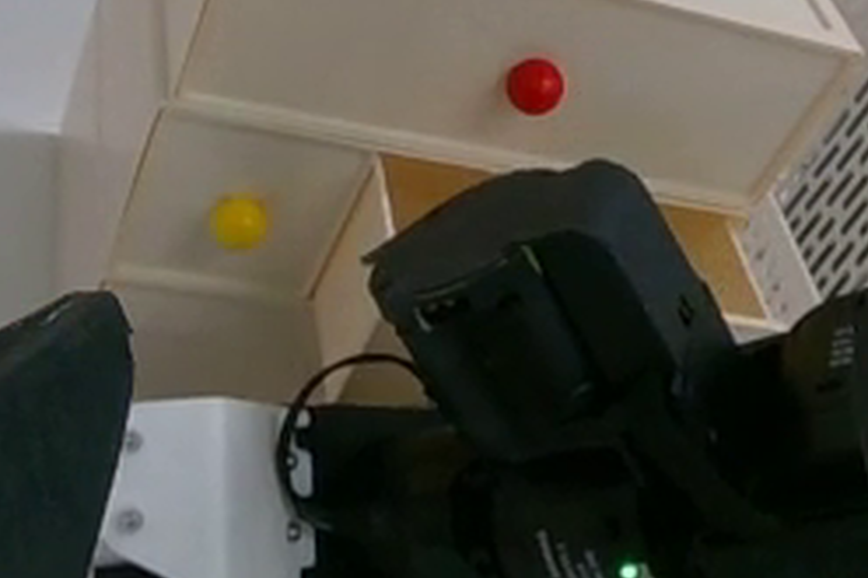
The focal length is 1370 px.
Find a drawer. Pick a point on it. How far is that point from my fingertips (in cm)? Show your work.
Where the fingertips would meet: pixel (481, 319), depth ≈ 14.9 cm
Drawer: pixel (201, 166), depth ≈ 44.9 cm
Ahead = object depth - fingertip depth = 44.9 - 14.9 = 30.0 cm
Right of the fingertips ≈ -10.3 cm
Down from the fingertips ≈ -1.8 cm
Distance = √(ahead² + right² + down²) = √(30.0² + (-10.3)² + (-1.8)²) = 31.8 cm
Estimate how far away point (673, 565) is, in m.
0.34
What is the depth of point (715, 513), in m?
0.33
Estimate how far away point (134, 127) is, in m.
0.46
